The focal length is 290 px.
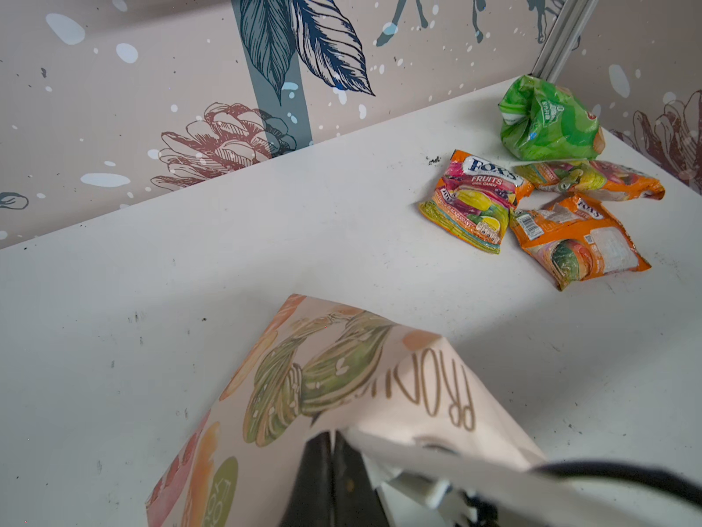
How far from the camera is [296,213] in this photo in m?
0.492

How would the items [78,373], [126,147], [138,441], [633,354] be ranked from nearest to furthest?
[138,441], [78,373], [633,354], [126,147]

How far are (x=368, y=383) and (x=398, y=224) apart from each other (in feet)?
1.323

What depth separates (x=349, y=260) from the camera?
44.8 cm

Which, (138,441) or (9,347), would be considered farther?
(9,347)

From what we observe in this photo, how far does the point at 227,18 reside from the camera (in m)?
0.395

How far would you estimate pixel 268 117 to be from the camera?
0.519 m

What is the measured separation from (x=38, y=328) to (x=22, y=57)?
327 millimetres

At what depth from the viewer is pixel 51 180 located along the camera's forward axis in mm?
427

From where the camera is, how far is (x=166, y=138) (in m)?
0.465

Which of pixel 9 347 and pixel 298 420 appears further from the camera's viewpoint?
pixel 9 347

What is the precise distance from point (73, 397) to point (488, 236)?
582 mm

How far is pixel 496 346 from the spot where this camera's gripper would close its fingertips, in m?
0.354

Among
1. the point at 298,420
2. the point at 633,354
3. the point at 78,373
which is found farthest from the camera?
the point at 633,354

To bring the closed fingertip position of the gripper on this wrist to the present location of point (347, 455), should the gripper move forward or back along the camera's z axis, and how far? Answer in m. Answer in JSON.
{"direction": "back", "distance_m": 0.020}

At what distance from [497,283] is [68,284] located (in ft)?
2.083

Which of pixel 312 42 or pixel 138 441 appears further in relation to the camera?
pixel 312 42

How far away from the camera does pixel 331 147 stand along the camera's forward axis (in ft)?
1.881

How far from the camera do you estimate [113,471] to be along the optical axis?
12.23 inches

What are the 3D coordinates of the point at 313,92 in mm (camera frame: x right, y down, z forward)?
(-69, -288, 526)

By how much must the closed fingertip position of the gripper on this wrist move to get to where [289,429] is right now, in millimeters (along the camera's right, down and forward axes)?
(-14, 7, 12)

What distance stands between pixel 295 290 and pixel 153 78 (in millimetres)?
352

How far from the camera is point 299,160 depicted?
0.556 meters

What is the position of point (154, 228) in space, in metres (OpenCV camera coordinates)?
(-0.331, -0.055, 0.474)

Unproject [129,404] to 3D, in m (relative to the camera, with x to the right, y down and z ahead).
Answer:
(-0.269, 0.160, 0.343)

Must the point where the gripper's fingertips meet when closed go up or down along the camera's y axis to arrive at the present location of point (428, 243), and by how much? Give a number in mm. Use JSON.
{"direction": "up", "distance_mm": 79}

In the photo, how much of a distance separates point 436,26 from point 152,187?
583 mm
